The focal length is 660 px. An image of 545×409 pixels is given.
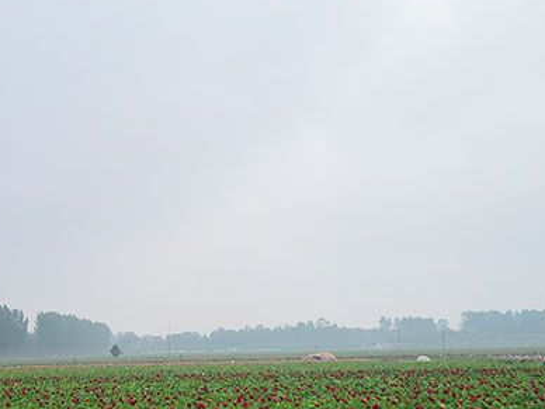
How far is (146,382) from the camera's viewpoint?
2295 centimetres

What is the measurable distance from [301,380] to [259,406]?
30.6 feet

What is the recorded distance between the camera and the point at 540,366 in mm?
35522

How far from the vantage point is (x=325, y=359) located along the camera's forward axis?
201 feet

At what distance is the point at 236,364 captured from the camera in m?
48.1

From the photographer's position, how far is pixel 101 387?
2099cm

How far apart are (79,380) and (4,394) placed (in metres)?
7.65

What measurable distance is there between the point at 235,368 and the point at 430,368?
1144 cm

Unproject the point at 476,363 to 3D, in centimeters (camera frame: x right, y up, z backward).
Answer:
(1200, -970, -4131)

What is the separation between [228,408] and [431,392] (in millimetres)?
5762

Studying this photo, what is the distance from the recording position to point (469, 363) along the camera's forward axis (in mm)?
41662

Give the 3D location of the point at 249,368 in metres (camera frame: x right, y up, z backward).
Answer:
(-1.38, -9.76, -38.28)

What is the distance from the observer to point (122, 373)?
1321 inches

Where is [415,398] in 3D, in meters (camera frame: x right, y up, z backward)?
(3.40, -4.77, -16.39)

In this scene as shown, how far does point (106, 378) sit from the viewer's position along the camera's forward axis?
27.0 metres

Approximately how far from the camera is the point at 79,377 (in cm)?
2883
